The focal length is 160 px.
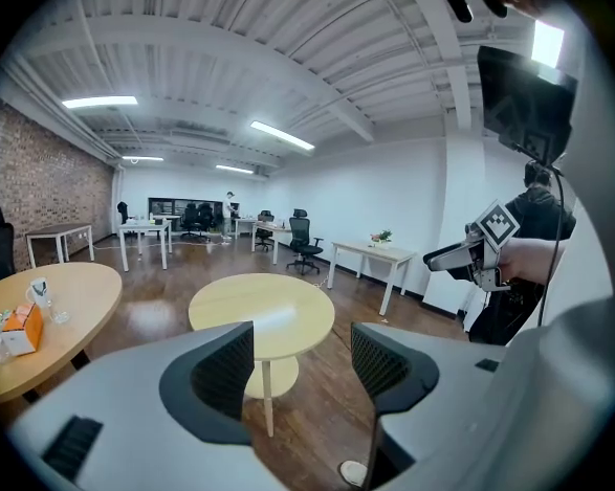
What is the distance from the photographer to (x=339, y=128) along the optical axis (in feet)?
9.213

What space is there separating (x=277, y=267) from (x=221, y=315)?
2678 millimetres

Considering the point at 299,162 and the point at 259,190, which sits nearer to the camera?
the point at 299,162

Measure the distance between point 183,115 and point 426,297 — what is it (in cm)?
494.6

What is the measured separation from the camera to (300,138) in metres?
2.366

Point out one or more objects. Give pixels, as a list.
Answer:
- orange box (23, 327)

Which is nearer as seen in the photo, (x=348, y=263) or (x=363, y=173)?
(x=363, y=173)

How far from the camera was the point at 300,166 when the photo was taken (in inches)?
168.62

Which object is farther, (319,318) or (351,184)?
(351,184)

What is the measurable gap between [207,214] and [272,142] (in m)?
3.089

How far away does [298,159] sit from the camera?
433.3 centimetres

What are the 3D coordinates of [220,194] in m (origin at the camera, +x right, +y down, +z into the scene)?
(-3.292, -1.949, 5.386)

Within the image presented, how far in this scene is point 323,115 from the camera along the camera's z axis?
8.010 feet

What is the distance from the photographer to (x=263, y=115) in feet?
8.171

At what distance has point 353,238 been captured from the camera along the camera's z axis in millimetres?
3205

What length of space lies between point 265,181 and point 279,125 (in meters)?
3.252

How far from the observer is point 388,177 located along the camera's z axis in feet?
8.258

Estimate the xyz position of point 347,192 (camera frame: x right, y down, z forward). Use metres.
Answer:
(0.847, -1.135, 3.214)
